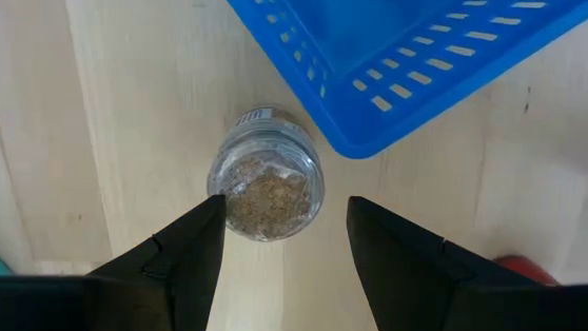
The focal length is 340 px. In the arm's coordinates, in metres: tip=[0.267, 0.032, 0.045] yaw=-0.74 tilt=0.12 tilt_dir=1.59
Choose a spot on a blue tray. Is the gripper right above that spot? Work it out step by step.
Blue tray: pixel (419, 53)
Where the gripper would land: (285, 210)
Offset right in the image ≈ 0.048 m
Offset up in the image ≈ 0.049 m
Image right, in the arm's axes = (cos(yaw), sin(yaw)) = (cos(-0.74), sin(-0.74)) = (0.738, -0.674)
Image up, in the arm's axes = (-sin(yaw), cos(yaw)) = (0.674, 0.738)
Move = offset right × image right + offset up × image up = 0.048 × (0.738, -0.674) + 0.049 × (0.674, 0.738) = (0.068, 0.004) m
Goal = tip + move = (0.267, 0.032) + (0.068, 0.004) = (0.335, 0.036) m
Distance to move = √(0.068² + 0.004²) = 0.068 m
Lined up (within 0.02 m)? 0.068 ≥ 0.02, so no
